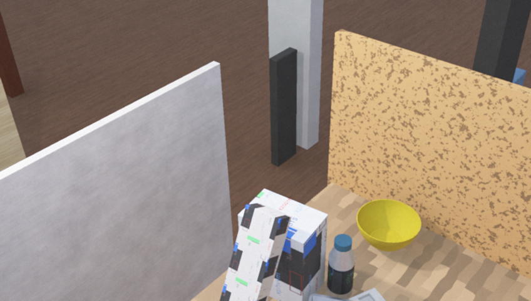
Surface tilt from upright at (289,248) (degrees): 0°
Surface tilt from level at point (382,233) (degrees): 0°
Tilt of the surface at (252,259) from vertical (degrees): 31°
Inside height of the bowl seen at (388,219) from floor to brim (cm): 5.1 cm
